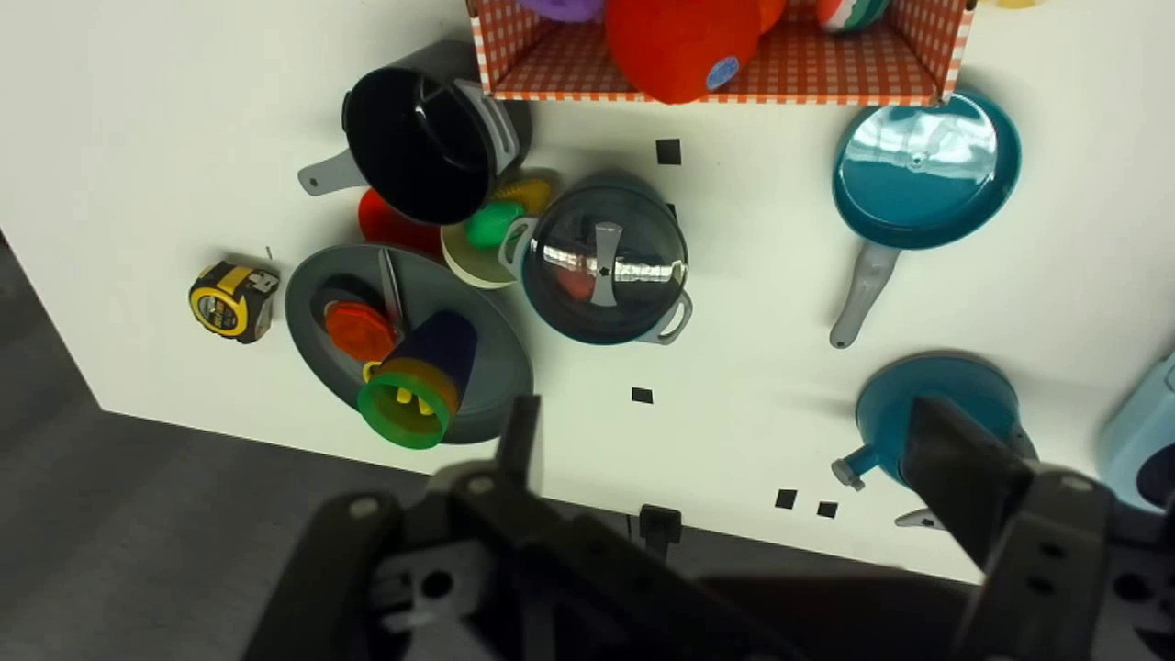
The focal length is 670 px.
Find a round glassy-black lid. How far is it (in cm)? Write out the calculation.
Location: (604, 266)
Edges: (551, 207), (661, 317)
Apparent span = sqrt((661 - 551)^2 + (317 - 207)^2) = 156 px
Real span ≈ 11.3 cm
Distance = focal length * real span / apparent span = 670 * 11.3 / 156 = 48.5 cm
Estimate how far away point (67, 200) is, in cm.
67.8
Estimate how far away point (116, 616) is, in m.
1.148
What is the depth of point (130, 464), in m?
1.382
